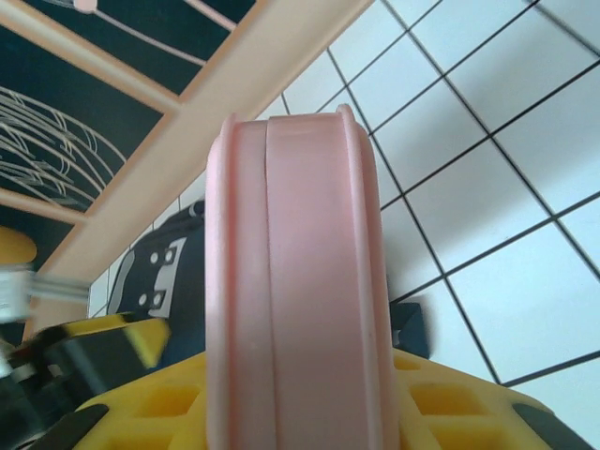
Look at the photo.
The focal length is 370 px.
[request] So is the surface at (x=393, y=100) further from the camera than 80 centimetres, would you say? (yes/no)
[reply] No
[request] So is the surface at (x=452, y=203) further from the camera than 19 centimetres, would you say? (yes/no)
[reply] Yes
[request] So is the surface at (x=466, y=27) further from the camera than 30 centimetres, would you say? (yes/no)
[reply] Yes
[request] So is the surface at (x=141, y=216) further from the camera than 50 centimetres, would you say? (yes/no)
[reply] Yes
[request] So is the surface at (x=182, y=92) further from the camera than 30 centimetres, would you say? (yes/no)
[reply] Yes
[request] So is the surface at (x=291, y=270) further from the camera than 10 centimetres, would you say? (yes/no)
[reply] No
